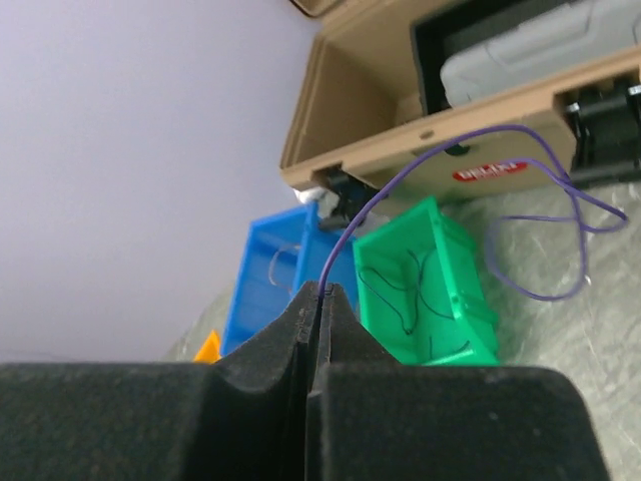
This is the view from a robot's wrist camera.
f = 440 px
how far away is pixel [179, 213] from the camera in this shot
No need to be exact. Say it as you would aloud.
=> Thirty inches
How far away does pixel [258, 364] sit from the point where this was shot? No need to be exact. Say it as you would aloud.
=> Three inches
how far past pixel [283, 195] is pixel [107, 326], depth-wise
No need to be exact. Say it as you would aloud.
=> Five inches
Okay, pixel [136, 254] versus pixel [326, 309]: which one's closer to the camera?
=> Pixel [326, 309]
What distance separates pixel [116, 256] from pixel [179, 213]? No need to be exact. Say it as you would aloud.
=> Six inches
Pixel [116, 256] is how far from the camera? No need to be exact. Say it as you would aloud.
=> Thirty-two inches
